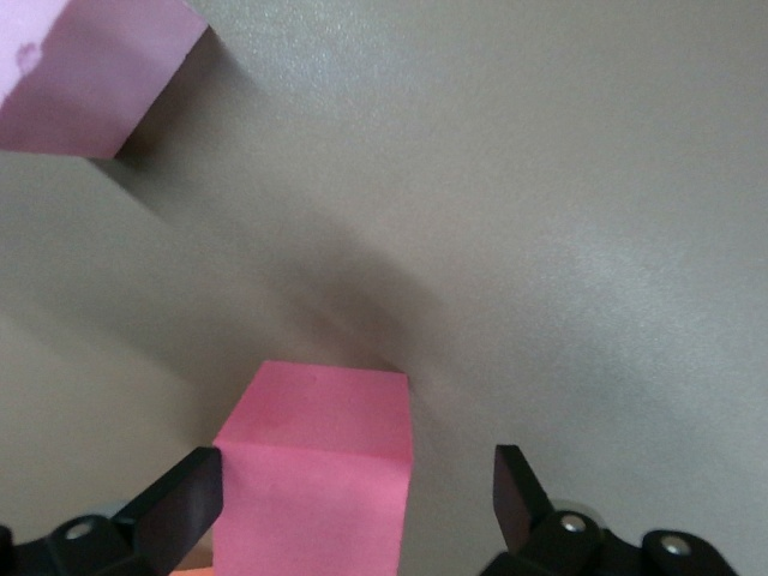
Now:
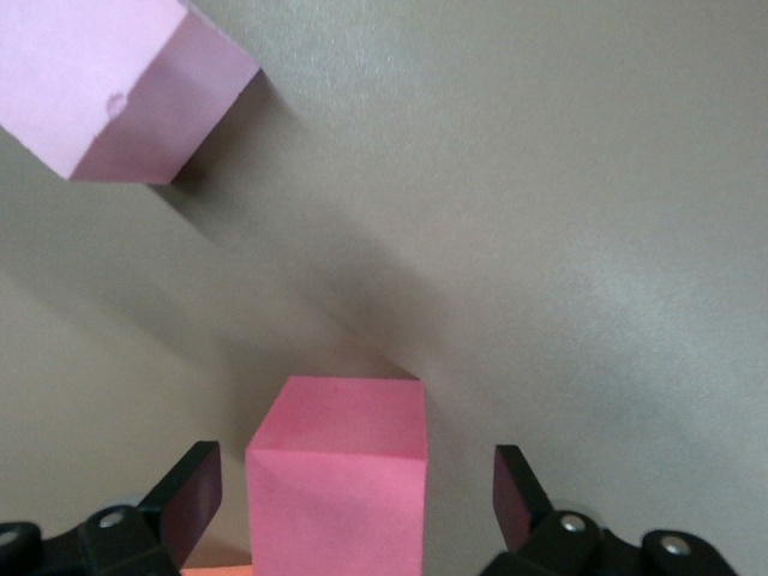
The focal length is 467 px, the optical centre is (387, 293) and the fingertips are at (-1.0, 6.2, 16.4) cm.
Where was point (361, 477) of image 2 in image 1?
[340, 476]
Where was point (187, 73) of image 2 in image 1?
[117, 24]
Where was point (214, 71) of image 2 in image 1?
[151, 24]
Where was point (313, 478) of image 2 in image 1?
[287, 474]
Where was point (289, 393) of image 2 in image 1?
[263, 379]
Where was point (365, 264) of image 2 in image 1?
[333, 241]
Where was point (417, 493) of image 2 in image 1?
[399, 495]
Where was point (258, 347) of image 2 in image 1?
[224, 333]
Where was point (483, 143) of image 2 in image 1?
[456, 106]
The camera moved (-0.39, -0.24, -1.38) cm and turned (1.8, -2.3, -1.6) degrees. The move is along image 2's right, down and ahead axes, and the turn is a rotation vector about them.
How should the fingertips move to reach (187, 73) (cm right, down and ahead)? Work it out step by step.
Match in image 1: (117, 24)
Lens distortion: small
Corrected for the turn = (117, 24) rotated by (-1.8, 2.3, 1.6) degrees = (153, 42)
Parallax in x = 153 - 187 = -34 px
Pixels from centre = 153 - 387 = -234 px
Depth = (focal length × move right - pixels from centre × move ahead) / parallax = (467 × (-0.39) - (-234) × (-1.38)) / (-34) = (-182.13 - 322.92) / (-34) = -505.05 / (-34) = 14.9 cm
Right of the camera = (x - centre x) × depth / focal length = (187 - 387) × 14.9 / 467 = -6.4 cm
Down from the camera = (y - centre y) × depth / focal length = (73 - 293) × 14.9 / 467 = -7.0 cm
From the fingertips = (right, down, depth) - fingertips = (-6.4, -7.0, 14.9) - (-1.0, 6.2, 16.4) = (-5.4, -13.2, -1.5) cm
Between the fingers? no
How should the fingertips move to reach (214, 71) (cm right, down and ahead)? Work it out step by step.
Match in image 1: (151, 24)
Lens distortion: small
Corrected for the turn = (151, 24) rotated by (-1.8, 2.3, 1.6) degrees = (185, 42)
Parallax in x = 185 - 214 = -29 px
Pixels from centre = 185 - 387 = -202 px
Depth = (focal length × move right - pixels from centre × move ahead) / parallax = (467 × (-0.39) - (-202) × (-1.38)) / (-29) = (-182.13 - 278.76) / (-29) = -460.89 / (-29) = 15.9 cm
Right of the camera = (x - centre x) × depth / focal length = (214 - 387) × 15.9 / 467 = -5.9 cm
Down from the camera = (y - centre y) × depth / focal length = (71 - 293) × 15.9 / 467 = -7.6 cm
From the fingertips = (right, down, depth) - fingertips = (-5.9, -7.6, 15.9) - (-1.0, 6.2, 16.4) = (-4.9, -13.8, -0.5) cm
Between the fingers? no
